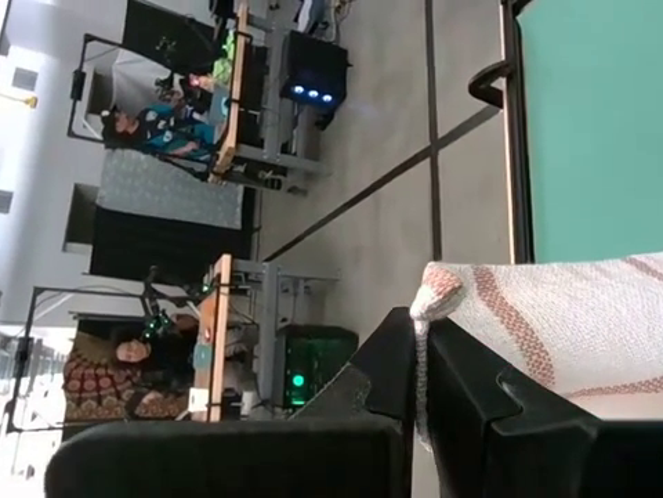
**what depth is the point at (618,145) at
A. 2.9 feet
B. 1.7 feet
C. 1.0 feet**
B

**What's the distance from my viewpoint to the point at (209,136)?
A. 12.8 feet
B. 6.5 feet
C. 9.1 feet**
A

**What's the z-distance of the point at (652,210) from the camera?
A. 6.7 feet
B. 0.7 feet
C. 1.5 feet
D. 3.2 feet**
C

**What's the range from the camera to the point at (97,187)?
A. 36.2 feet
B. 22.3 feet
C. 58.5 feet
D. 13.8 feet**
D

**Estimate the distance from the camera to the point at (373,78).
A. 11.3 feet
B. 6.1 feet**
A

